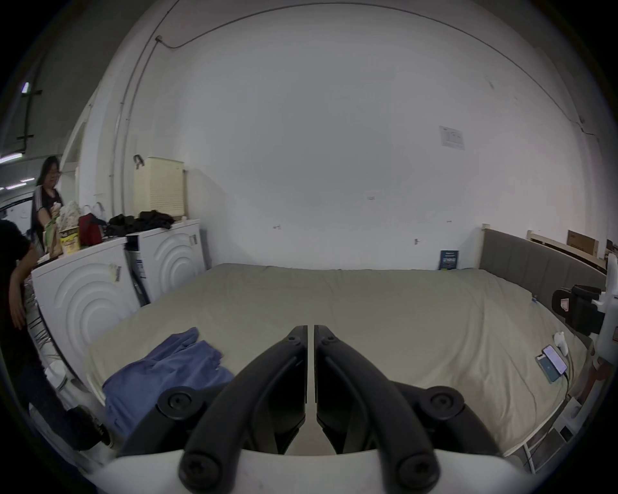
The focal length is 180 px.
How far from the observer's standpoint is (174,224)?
3.119 ft

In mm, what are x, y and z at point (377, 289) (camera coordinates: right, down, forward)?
(339, 209, 857)

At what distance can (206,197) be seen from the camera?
128.8 cm

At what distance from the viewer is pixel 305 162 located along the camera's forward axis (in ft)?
3.70

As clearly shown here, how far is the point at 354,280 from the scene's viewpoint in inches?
38.58

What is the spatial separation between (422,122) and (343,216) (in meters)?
0.92

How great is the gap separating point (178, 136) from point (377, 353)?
2063 millimetres

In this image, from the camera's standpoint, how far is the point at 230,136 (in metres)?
1.14

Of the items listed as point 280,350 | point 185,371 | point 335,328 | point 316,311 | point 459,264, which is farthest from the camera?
point 459,264

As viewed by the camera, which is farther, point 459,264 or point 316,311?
point 459,264

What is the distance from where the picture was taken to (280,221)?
1.24 metres

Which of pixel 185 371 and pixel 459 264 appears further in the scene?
pixel 459 264

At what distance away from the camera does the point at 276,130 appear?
1.09 meters

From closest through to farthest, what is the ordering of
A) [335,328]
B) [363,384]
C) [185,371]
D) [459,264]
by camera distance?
[363,384] → [185,371] → [335,328] → [459,264]

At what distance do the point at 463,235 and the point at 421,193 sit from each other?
0.50 metres

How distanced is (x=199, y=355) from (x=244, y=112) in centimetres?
149.9

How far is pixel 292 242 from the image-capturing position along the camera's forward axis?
1262mm

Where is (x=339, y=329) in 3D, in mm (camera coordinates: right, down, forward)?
(102, 280, 579)

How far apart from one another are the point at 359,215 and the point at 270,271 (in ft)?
2.21

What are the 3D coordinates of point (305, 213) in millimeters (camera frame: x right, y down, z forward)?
(-24, -229, 1205)

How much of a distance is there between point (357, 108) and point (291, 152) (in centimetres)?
56.5

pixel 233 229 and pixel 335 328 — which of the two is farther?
pixel 233 229

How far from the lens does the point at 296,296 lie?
0.81m
